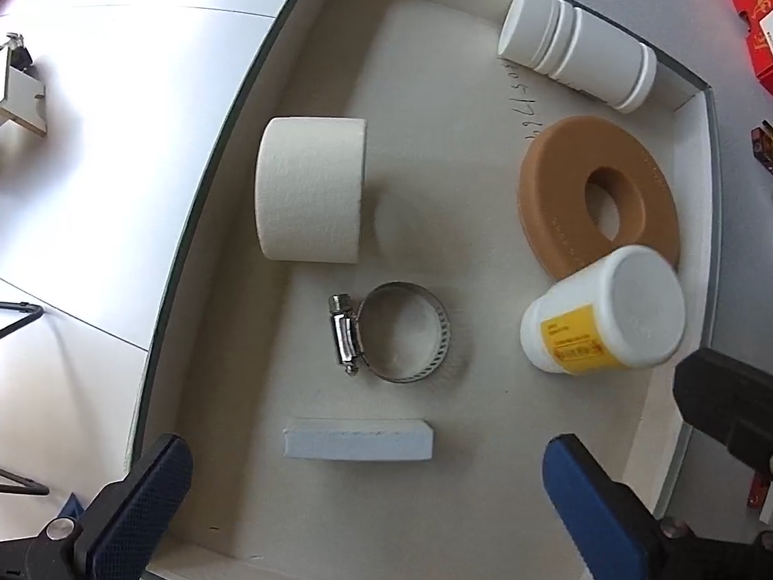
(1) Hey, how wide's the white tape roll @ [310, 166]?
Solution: About 29 millimeters, judging by the image.
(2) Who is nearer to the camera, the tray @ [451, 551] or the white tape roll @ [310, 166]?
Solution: The white tape roll, I think.
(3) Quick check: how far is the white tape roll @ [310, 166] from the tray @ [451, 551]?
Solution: Around 152 millimeters.
